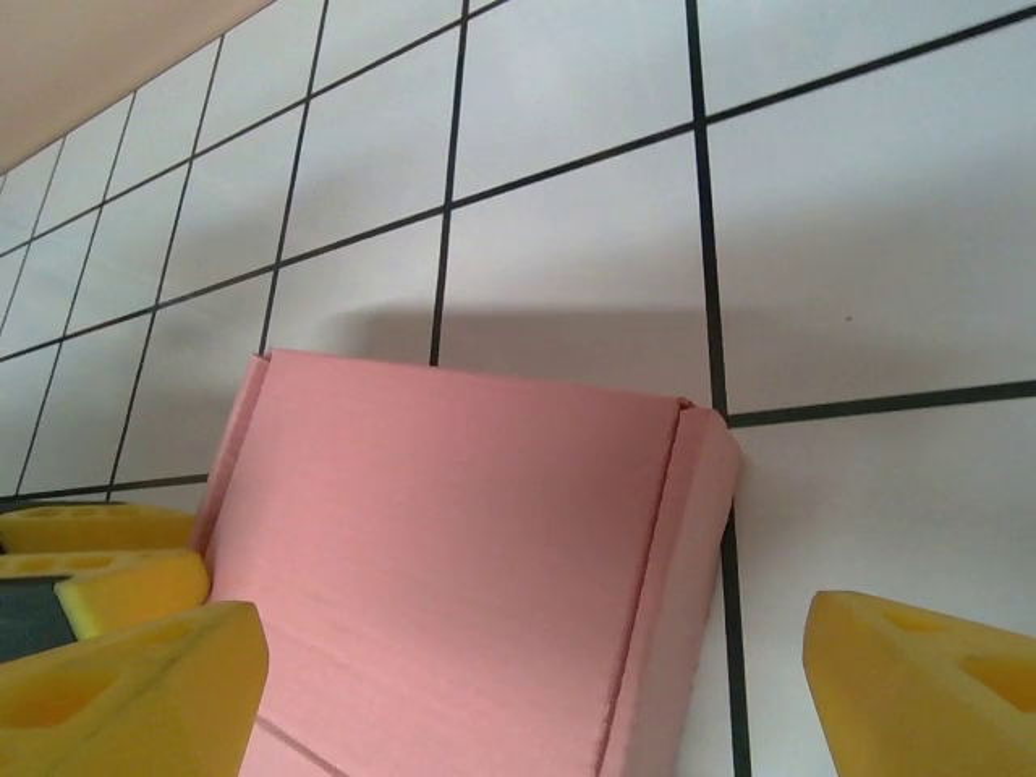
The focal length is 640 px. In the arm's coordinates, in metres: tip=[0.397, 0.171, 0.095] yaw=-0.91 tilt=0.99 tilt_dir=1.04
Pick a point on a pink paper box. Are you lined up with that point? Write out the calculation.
Pink paper box: at (473, 557)
Going straight down, the gripper lands at: (634, 643)
Offset right in the picture ≈ -0.037 m
Offset up in the picture ≈ 0.020 m
Picture right, in the arm's axes = (cos(yaw), sin(yaw)) = (cos(-0.91), sin(-0.91)) = (0.614, -0.790)
Picture up, in the arm's axes = (-sin(yaw), cos(yaw)) = (0.790, 0.614)
Move = offset right * picture right + offset up * picture up = -0.037 * (0.614, -0.790) + 0.020 * (0.790, 0.614) = (-0.007, 0.042) m
New position = tip + move = (0.397, 0.171) + (-0.007, 0.042) = (0.390, 0.213) m
Length of the move = sqrt((-0.007)^2 + 0.042^2) = 0.043 m
Lined up (within 0.02 m)? 0.043 >= 0.02, so no
